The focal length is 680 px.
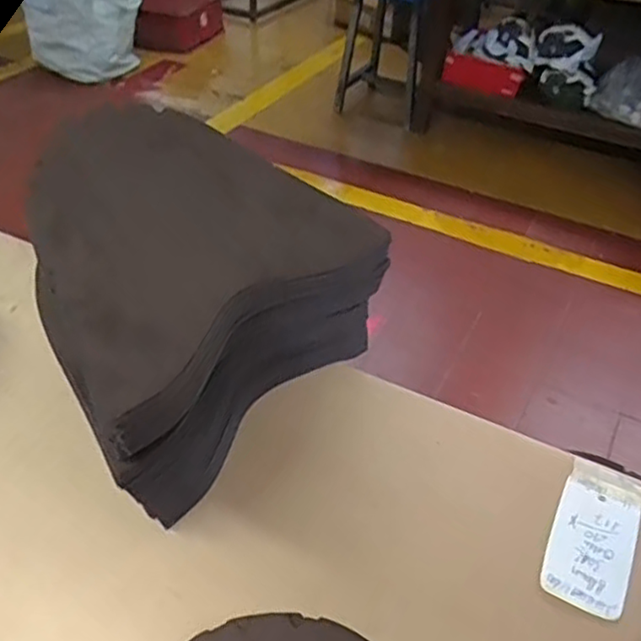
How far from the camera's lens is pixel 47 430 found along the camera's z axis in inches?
20.26

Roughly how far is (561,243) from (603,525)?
173.5 centimetres

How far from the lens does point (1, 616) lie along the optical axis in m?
0.409

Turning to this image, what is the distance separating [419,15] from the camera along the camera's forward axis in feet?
7.827

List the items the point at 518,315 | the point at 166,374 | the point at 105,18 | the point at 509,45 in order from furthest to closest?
the point at 105,18 > the point at 509,45 > the point at 518,315 > the point at 166,374

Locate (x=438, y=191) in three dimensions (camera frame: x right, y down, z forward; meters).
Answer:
(0.381, -0.416, 2.201)

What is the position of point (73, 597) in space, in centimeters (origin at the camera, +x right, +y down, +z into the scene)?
(-15.5, 17.4, 42.2)

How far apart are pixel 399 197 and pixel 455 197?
0.189 meters

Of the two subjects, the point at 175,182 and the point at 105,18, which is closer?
the point at 175,182

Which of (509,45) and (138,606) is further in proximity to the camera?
(509,45)

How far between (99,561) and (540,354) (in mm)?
1437

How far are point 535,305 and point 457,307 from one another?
216mm

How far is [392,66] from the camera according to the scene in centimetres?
268.5

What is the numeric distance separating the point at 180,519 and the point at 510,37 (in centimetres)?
228.9

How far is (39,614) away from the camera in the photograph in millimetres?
413

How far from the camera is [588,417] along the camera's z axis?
1.550 metres

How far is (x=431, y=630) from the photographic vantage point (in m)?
0.419

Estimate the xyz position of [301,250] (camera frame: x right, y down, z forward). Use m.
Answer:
(-0.014, -0.051, 0.488)

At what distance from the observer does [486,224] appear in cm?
207.4

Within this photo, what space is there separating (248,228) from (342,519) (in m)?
0.216

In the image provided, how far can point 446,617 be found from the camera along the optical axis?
1.409 ft

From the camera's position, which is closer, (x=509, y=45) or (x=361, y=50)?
(x=509, y=45)

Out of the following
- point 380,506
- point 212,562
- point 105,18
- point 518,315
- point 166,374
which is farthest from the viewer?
point 105,18
